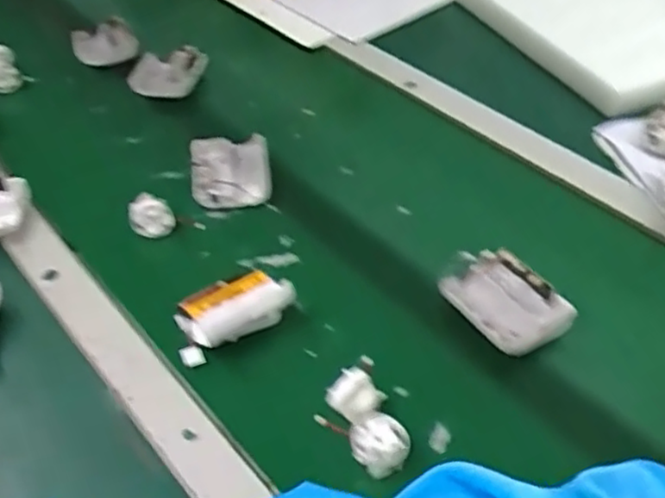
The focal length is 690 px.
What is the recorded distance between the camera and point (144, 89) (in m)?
0.75

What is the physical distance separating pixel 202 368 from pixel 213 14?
0.65 meters

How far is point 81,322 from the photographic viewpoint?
0.55m

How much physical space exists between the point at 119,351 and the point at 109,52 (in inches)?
17.14

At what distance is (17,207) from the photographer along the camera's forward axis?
2.061 ft

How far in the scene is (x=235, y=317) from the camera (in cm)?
52.6

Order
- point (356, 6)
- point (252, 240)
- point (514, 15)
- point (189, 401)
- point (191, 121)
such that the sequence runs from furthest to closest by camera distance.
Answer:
point (356, 6) > point (514, 15) > point (191, 121) > point (252, 240) > point (189, 401)

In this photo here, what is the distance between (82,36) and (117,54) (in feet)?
0.21

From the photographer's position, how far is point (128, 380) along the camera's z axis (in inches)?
20.34

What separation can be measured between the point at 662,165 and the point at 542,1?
0.38m

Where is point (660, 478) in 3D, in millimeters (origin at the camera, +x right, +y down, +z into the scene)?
(149, 105, 321)

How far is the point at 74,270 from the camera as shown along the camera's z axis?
589mm

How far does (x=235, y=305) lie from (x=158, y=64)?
387 mm

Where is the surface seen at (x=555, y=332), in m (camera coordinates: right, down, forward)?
(0.169, 0.063, 0.531)

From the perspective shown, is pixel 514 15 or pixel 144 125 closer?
pixel 144 125

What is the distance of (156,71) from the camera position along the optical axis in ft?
2.58

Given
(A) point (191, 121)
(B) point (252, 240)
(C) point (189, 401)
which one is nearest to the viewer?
(C) point (189, 401)

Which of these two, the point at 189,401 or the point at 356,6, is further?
the point at 356,6

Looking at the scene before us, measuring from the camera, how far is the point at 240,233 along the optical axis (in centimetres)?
64.0

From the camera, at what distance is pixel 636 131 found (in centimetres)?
70.3

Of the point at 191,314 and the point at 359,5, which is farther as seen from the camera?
the point at 359,5

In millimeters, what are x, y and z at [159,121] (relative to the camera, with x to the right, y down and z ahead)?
(-199, -147, 781)

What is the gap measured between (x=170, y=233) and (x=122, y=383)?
16.5 cm
